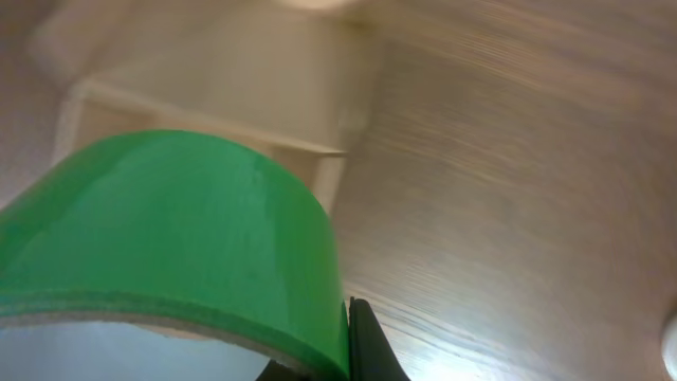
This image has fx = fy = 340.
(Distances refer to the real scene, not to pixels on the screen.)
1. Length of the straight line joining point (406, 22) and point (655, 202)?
Around 29.7 centimetres.
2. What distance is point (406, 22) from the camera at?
I'd estimate 32.6 centimetres.
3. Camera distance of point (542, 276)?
It's roughly 33.8 centimetres from the lens.
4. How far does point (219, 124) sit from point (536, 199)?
Around 32.0 centimetres.
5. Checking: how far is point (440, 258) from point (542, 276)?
Somewhere around 10.2 centimetres.
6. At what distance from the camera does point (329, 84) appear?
The depth is 33.3 centimetres.
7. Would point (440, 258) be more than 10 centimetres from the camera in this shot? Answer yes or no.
Yes
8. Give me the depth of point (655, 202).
The depth is 32.9 centimetres.
